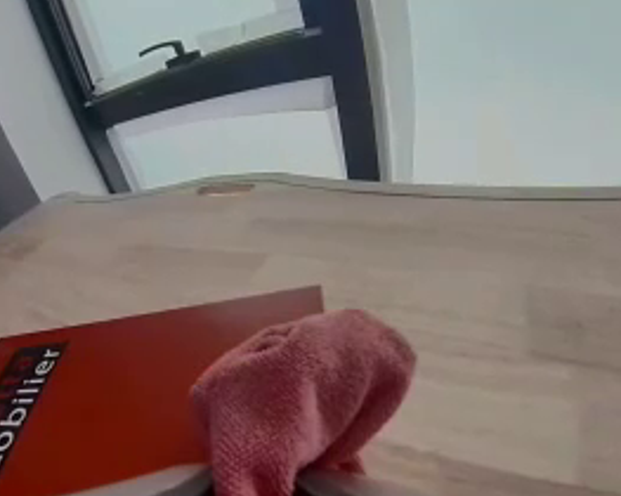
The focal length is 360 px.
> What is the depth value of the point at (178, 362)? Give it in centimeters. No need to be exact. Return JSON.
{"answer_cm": 17}
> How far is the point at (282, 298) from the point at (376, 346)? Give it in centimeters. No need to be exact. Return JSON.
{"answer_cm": 9}
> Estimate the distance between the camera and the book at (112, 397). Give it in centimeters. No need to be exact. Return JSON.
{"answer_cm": 15}
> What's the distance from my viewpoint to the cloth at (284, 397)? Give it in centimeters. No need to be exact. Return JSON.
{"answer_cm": 9}
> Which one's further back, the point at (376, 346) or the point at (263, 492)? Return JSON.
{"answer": "point at (376, 346)"}
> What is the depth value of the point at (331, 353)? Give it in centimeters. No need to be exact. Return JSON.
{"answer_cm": 10}
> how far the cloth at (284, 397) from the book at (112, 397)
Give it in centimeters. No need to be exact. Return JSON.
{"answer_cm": 11}
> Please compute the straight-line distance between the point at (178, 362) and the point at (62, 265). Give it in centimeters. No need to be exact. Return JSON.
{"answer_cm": 42}
